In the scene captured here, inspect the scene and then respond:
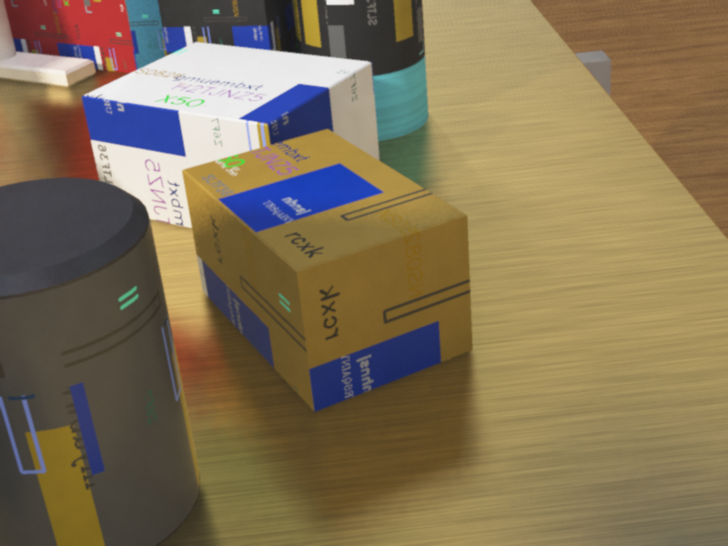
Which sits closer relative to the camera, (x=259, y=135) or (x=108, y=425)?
(x=108, y=425)

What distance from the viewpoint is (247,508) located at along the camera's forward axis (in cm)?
37.3

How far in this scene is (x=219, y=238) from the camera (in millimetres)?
458

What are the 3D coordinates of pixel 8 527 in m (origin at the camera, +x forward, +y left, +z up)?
(0.340, 0.110, -0.079)

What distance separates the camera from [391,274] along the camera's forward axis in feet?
1.344

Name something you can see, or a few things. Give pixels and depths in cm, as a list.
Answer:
- box [219, 115]: 52.3 cm

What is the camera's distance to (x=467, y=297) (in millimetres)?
433

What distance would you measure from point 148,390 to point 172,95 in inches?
10.04

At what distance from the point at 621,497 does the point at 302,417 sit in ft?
0.402

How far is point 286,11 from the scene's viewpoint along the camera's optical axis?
65.6cm

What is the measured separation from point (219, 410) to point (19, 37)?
1.707ft

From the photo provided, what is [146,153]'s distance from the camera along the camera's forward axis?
55.8 cm

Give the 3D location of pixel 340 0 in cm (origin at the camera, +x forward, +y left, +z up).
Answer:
(61.1, 1.3, 15.1)

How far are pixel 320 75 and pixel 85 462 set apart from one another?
0.290 metres

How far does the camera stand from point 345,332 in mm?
410

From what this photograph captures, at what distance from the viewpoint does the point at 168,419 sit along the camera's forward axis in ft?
1.138

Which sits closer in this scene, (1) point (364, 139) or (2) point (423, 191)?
(2) point (423, 191)

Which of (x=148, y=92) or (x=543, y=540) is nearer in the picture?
(x=543, y=540)
